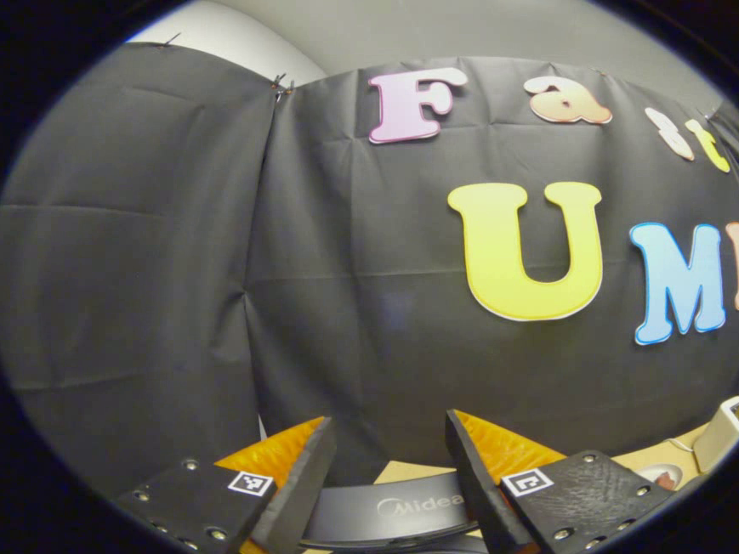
How far away does the spot at [433, 108] sit from the point where this was shot? (Unit: centimetres) Leave out the unit. Answer: 62.4
How far away does the spot at [322, 236] sit from the point where this was shot? (Unit: centimetres) Leave out the unit. Answer: 66.7
How far away does the spot at [601, 286] sit from the point where this was shot? (Unit: centimetres) Leave out the unit. Answer: 41.3
How far away does the spot at [582, 375] sit from the point where this was shot? (Unit: centimetres) Leave out the unit. Answer: 41.4
How far away does the spot at [471, 268] sit from the point where this was shot? (Unit: centimetres) Leave out the unit. Answer: 52.3
How far away does the spot at [261, 161] sit from the point where this was shot? (Unit: centimetres) Leave out the unit. Answer: 78.6
Give me the depth of the spot at [220, 148]. (Unit: centimetres) Leave out the unit. Answer: 65.1
Any idea how far the spot at [601, 286] is from the spot at [582, 375]? (Unit: centimetres) Leave out the unit. Answer: 22.4
